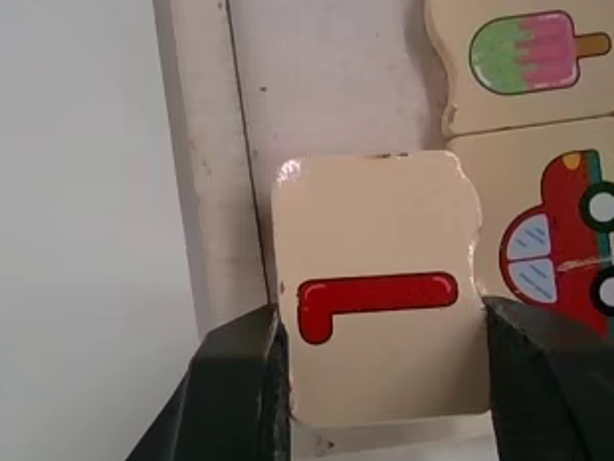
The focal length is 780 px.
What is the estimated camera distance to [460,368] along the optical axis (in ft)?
0.321

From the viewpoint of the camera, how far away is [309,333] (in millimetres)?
99

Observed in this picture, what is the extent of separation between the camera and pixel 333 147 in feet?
0.372

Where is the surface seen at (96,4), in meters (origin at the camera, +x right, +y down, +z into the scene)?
(-0.031, -0.033, 0.115)

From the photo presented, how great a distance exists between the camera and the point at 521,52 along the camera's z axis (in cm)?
11.1

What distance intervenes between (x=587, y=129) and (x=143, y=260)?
0.220ft

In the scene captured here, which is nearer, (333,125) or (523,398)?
(523,398)

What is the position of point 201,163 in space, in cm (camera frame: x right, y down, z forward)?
(-1.5, -1.0, 11.4)

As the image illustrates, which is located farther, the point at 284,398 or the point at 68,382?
the point at 68,382

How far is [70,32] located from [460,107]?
0.058 meters

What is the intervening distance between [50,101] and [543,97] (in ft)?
0.235

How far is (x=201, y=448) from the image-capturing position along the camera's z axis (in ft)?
0.225

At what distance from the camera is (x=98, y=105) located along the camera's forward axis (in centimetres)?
11.5

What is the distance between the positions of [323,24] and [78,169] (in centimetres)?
4.2

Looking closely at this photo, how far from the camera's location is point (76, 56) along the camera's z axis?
115mm

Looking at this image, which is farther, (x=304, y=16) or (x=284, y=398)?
(x=304, y=16)

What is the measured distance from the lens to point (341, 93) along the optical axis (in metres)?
0.113

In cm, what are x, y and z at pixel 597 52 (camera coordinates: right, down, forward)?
(4.1, -2.5, 11.1)

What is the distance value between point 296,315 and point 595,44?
5.8 centimetres

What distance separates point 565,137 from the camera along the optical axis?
0.366 feet
